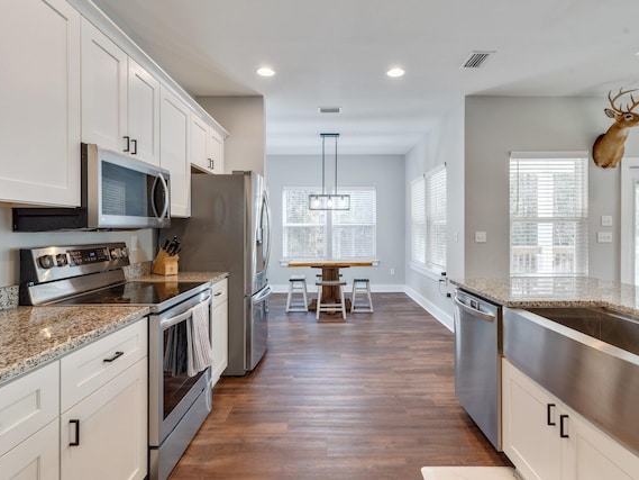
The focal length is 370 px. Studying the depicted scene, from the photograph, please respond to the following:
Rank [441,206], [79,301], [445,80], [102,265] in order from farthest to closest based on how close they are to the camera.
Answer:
[441,206] → [445,80] → [102,265] → [79,301]

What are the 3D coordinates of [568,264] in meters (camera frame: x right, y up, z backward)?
(2.80, -0.28, -4.07)

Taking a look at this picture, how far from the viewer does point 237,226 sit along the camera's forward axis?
3128mm

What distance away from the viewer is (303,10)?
2484 millimetres

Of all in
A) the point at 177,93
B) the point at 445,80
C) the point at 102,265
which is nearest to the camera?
the point at 102,265

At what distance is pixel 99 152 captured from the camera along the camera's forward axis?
1.76m

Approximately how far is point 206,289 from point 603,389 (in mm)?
2162

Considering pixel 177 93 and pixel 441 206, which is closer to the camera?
pixel 177 93

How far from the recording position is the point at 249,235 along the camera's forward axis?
10.4ft

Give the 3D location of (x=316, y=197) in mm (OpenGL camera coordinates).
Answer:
(-46, 669, -5826)

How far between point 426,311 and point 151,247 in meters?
3.98

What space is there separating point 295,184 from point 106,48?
5.40m

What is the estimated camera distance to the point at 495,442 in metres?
1.94

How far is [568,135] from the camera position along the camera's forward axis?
13.3 ft

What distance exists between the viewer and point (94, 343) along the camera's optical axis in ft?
4.48

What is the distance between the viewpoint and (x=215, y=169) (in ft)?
12.4

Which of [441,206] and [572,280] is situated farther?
[441,206]

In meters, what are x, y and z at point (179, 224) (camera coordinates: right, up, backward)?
(-1.17, 0.13, -3.16)

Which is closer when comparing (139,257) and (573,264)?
(139,257)

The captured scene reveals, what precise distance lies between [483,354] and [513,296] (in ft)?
1.31

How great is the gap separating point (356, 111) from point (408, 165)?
2.63m

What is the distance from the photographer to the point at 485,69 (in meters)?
3.36

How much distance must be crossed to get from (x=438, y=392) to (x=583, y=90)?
3505 mm
